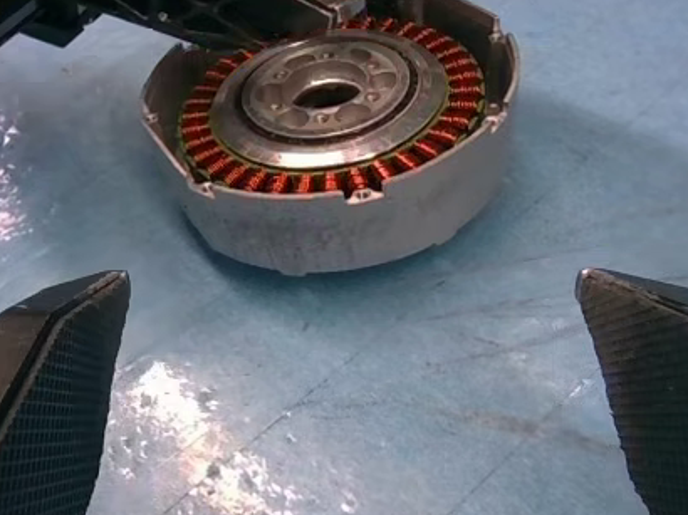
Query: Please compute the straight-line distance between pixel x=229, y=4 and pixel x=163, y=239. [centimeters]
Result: 6.7
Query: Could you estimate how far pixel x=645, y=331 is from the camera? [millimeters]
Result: 88
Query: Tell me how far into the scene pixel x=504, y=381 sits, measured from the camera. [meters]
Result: 0.144
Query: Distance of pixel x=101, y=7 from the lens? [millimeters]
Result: 155
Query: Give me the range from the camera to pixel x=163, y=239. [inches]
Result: 7.1
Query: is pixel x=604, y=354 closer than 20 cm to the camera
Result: Yes
